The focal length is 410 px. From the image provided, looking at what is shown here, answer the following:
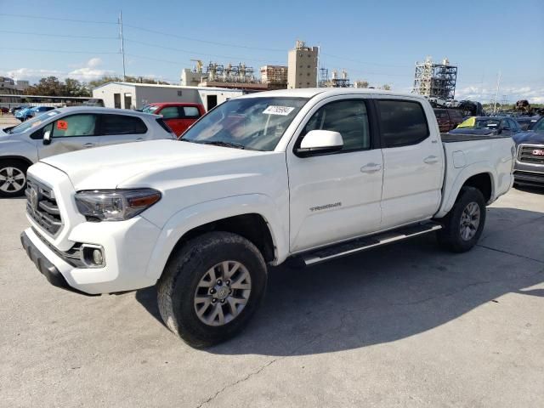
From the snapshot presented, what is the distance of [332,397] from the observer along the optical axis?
2582 millimetres

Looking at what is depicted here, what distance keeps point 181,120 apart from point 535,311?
13245mm

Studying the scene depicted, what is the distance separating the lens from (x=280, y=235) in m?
3.31

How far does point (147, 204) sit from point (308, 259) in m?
1.45

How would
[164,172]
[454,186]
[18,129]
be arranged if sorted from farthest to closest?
[18,129], [454,186], [164,172]

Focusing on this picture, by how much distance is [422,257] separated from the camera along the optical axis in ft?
16.8

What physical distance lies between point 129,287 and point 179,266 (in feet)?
1.14

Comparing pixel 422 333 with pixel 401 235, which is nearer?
pixel 422 333

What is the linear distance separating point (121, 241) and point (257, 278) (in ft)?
3.67

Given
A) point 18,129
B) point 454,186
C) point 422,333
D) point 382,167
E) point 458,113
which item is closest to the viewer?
point 422,333

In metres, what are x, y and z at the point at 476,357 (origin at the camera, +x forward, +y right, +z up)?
(3.03, 1.49, -1.12)

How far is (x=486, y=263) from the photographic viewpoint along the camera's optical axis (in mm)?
4930

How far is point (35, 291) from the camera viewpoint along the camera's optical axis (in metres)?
3.95

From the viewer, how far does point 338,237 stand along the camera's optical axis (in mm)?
3781

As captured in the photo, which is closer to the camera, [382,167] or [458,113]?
[382,167]

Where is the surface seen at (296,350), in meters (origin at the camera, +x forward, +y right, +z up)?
(3.09, 0.18, -1.09)

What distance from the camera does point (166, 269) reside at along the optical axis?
293 cm

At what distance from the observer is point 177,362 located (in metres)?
2.92

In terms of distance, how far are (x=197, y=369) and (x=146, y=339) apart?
0.58m

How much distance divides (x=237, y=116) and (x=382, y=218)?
1.73 metres

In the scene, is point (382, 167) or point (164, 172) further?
point (382, 167)

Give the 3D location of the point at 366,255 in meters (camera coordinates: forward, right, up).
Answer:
(5.19, 1.19, -0.64)

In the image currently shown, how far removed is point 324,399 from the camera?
2566 mm
